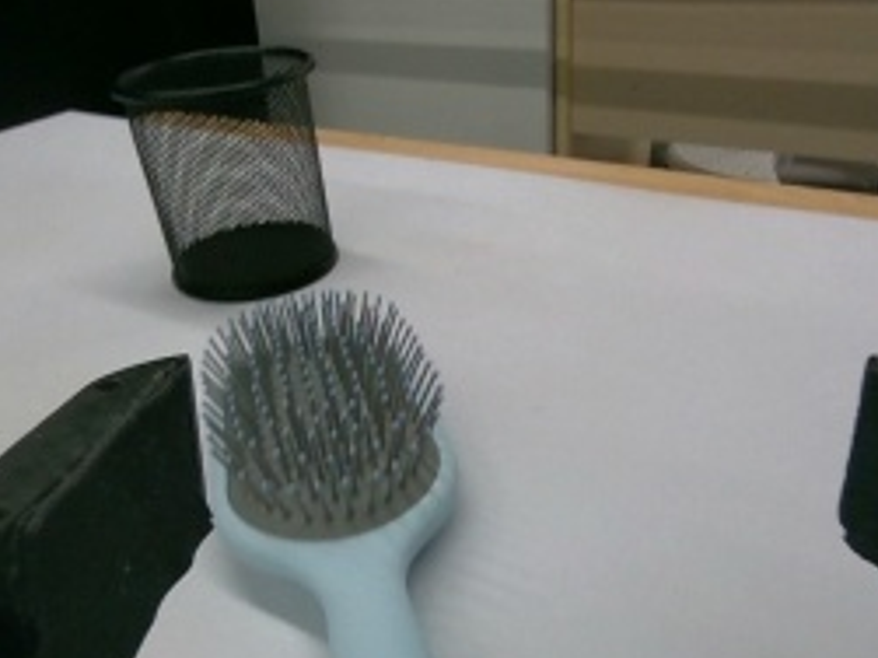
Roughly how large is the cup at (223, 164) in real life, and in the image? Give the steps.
True size ≈ 12.6 cm
Edge pixels: (209, 50), (241, 300)
Size in pixels = sqrt((241 - 209)^2 + (300 - 50)^2) = 252 px
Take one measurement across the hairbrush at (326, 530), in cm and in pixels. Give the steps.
True size ≈ 5.9 cm
Edge pixels: (222, 537), (442, 524)
Size in pixels = sqrt((442 - 222)^2 + (537 - 524)^2) = 220 px
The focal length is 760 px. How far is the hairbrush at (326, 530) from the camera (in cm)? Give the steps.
Depth = focal length * true size / size in pixels = 760 * 5.9 / 220 = 20.4 cm
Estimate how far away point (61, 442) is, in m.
0.07
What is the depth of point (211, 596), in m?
0.21
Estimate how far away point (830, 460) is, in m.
0.24
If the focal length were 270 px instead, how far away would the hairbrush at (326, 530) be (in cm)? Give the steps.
Depth = focal length * true size / size in pixels = 270 * 5.9 / 220 = 7.2 cm
